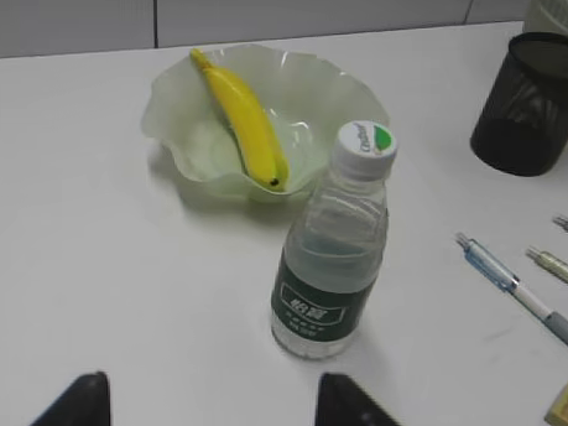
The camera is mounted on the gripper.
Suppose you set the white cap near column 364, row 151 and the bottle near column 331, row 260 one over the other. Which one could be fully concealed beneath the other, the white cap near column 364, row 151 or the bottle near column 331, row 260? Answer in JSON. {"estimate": "the white cap"}
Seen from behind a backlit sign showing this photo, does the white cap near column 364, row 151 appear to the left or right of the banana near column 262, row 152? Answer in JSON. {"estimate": "left"}
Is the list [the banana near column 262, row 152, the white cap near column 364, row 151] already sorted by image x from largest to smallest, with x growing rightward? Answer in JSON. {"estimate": "no"}
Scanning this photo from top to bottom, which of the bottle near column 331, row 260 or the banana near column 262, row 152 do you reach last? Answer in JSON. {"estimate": "the bottle"}
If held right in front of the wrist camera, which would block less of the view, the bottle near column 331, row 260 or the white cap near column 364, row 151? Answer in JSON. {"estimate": "the white cap"}
